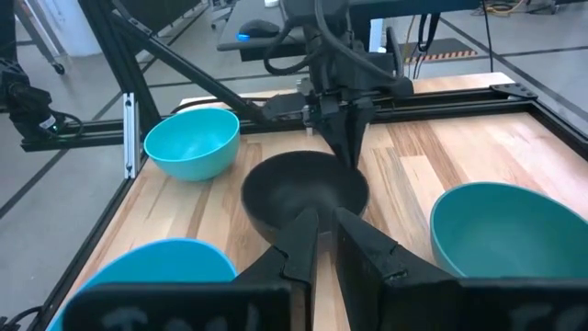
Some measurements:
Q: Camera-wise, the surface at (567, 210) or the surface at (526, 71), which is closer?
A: The surface at (567, 210)
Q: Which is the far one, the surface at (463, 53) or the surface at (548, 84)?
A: The surface at (463, 53)
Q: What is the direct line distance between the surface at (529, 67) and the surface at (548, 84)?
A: 0.33 metres
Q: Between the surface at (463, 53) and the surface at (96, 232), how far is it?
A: 3.37 metres
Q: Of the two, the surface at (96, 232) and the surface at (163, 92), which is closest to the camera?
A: The surface at (96, 232)
